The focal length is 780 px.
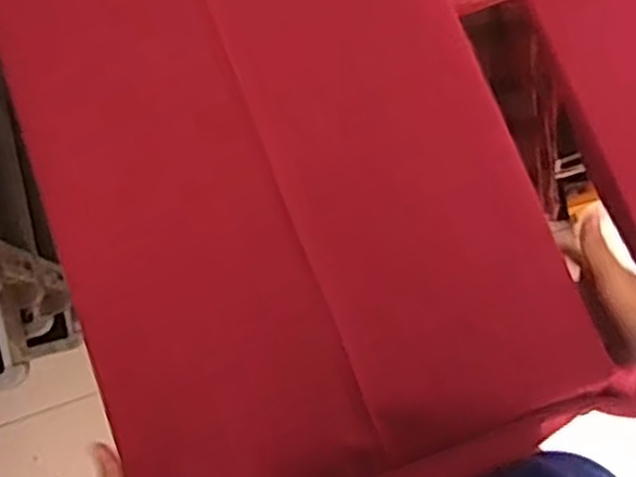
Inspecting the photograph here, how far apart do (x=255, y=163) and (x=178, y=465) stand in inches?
10.18

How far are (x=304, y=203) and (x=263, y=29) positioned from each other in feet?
0.56

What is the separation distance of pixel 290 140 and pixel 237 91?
6.5 cm

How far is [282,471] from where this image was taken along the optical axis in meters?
0.63

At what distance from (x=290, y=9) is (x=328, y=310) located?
28.5 cm

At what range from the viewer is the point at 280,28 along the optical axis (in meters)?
0.71

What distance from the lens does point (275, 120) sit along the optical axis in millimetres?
687

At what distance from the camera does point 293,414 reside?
2.082ft

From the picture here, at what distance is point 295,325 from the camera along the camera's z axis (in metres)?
0.64

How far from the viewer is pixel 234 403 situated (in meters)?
0.64

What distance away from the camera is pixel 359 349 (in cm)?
63.3

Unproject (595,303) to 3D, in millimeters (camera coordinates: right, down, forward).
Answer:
(242, 55, 695)

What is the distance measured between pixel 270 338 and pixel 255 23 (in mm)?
288

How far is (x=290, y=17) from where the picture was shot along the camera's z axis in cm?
71.5

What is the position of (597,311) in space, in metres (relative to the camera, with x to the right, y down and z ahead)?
(0.244, 0.063, 0.695)

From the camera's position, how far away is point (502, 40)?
1.09m

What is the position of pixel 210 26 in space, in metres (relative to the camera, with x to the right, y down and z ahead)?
(-0.099, -0.194, 0.697)

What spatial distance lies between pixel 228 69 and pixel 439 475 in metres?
0.39
